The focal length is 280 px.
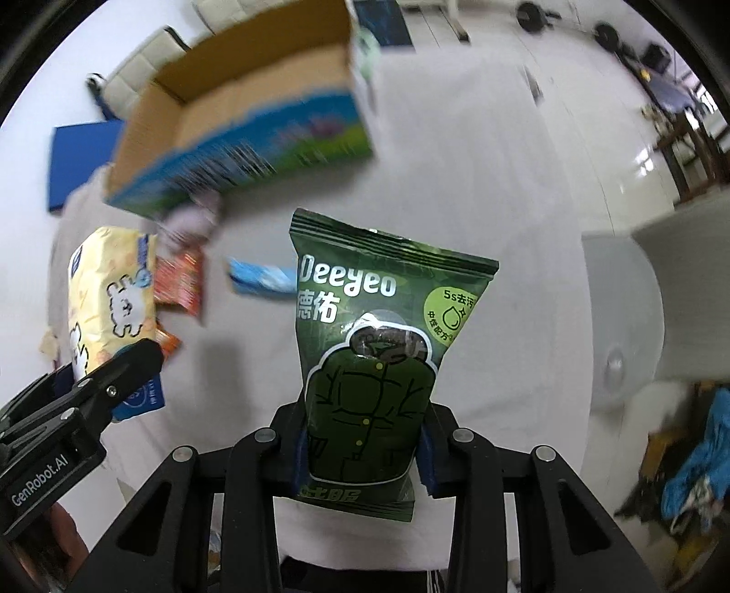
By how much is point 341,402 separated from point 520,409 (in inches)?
4.31

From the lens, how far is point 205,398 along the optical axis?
16.2cm

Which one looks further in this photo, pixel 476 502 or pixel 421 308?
pixel 421 308

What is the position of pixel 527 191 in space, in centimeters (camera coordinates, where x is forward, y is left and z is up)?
(13.8, -9.9, 6.9)

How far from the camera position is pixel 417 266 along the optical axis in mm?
76

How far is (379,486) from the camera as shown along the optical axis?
0.082 meters

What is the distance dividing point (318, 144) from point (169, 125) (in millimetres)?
200

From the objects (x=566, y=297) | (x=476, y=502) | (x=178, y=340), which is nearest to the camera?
(x=476, y=502)

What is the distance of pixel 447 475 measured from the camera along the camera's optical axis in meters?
0.061

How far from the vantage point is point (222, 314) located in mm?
165

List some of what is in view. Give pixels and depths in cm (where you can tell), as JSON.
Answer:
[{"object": "green Deeyeo wipes pack", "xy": [374, 347], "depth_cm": 7.4}, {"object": "tissue pack", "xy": [110, 296]}, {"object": "blue packet", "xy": [263, 278], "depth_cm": 16.2}]

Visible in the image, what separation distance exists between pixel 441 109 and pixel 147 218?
0.256m

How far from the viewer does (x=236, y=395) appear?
158 mm

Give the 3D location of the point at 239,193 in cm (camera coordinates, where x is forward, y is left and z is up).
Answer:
(17.4, 8.6, 8.0)

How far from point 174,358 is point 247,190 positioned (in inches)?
5.18

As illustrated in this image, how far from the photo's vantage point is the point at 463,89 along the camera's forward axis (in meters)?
0.152

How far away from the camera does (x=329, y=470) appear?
0.257 feet

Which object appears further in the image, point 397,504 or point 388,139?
point 388,139
